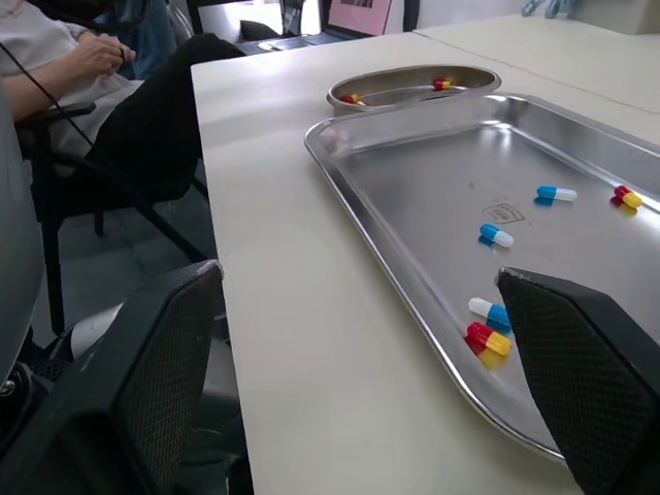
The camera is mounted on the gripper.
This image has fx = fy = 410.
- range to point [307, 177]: 0.315 m
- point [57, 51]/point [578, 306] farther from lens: point [57, 51]
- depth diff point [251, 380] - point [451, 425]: 0.024 m
